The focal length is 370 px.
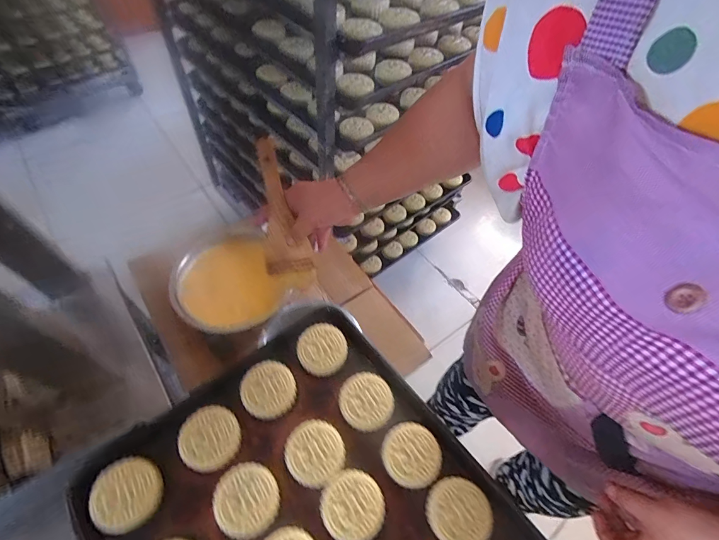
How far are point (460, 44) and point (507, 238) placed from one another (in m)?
1.079

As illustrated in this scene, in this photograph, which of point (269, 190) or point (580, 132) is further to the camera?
point (269, 190)

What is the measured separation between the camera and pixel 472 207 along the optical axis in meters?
1.767

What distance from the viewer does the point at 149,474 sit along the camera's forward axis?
441 millimetres

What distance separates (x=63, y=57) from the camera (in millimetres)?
1899

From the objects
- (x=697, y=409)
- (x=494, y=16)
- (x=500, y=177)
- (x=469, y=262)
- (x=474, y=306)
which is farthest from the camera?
(x=469, y=262)

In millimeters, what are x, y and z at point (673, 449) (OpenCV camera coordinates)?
(280, 160, 327)

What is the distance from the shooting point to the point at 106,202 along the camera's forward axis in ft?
6.357

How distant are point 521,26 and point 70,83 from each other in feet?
8.036

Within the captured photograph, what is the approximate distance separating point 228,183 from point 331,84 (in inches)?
39.33

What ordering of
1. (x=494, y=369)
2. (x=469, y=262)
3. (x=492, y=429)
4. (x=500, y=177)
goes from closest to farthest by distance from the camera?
(x=500, y=177) < (x=494, y=369) < (x=492, y=429) < (x=469, y=262)

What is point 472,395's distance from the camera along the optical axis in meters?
0.722

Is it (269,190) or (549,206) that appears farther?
(269,190)

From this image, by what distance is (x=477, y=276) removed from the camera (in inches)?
68.48

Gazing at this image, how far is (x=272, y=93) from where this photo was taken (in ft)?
3.001

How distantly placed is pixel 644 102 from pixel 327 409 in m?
0.477

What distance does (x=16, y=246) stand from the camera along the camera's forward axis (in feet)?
1.788

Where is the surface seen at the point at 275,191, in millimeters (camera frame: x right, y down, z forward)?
(-119, -112, 520)

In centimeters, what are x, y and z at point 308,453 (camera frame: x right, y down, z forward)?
(-6.4, 22.9, 45.7)

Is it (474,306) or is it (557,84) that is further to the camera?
(474,306)

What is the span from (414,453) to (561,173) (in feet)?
1.232

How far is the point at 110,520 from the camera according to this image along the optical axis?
0.411 metres
